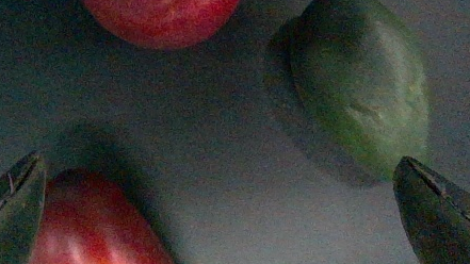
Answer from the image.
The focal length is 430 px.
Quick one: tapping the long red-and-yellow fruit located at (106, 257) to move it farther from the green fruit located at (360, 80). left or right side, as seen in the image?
Right.
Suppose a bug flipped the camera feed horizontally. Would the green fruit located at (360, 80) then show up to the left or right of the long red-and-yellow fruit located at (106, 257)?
Left.
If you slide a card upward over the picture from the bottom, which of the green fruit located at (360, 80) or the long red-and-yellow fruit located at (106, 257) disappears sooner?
The long red-and-yellow fruit.
